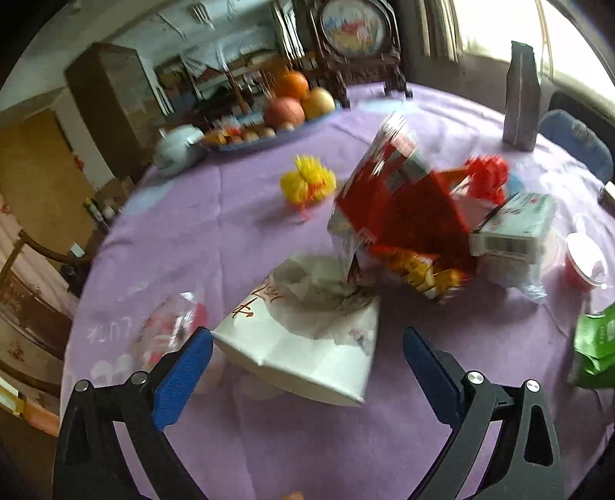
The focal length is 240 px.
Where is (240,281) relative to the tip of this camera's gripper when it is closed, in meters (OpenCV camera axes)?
(-0.059, -0.018, 0.067)

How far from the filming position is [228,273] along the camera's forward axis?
207 millimetres

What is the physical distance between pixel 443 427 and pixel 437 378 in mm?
56

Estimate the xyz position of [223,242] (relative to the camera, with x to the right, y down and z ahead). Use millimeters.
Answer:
(-90, -20, 238)

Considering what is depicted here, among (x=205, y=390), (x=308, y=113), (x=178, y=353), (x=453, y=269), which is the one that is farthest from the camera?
(x=308, y=113)

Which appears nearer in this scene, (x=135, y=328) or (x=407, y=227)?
(x=407, y=227)

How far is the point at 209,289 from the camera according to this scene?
0.200 m

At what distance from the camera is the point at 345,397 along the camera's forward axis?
0.087 metres

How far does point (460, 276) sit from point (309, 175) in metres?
0.164

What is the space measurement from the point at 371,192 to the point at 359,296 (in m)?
0.056

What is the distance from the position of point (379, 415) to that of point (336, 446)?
0.030m

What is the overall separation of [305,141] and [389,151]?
12.29 inches

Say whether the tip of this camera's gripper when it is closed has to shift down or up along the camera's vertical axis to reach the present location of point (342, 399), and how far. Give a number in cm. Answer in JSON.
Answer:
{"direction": "down", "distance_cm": 2.5}

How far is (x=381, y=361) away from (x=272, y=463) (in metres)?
0.091

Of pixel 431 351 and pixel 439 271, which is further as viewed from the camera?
pixel 439 271

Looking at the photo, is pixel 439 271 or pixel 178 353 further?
pixel 439 271

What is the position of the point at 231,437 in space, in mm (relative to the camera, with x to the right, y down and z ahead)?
(-49, 110, 113)

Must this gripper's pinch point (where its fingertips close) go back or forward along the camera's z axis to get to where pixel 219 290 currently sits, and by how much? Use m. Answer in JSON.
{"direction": "forward", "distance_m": 0.066}

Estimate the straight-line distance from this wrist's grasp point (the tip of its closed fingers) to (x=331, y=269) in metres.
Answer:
0.035

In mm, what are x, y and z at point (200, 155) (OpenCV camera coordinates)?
(-244, -239, 455)

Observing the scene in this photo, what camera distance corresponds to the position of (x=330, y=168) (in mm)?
291

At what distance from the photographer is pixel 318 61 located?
0.427 metres

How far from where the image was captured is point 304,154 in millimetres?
338

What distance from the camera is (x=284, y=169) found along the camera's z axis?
318 mm

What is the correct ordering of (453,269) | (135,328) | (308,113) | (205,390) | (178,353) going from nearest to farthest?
(178,353) < (453,269) < (205,390) < (135,328) < (308,113)

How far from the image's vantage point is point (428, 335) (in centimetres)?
13.1

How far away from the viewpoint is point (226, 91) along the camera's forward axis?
2819mm
